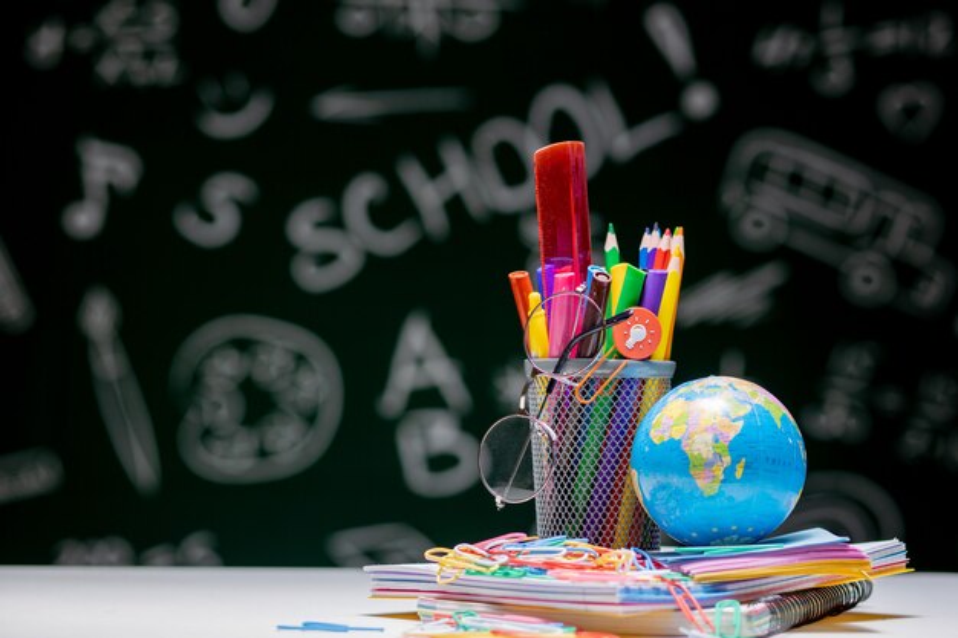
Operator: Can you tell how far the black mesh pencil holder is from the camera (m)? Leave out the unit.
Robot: 1.04
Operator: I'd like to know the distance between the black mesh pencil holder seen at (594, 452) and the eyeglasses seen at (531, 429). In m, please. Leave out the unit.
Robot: 0.04
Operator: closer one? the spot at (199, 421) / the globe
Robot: globe
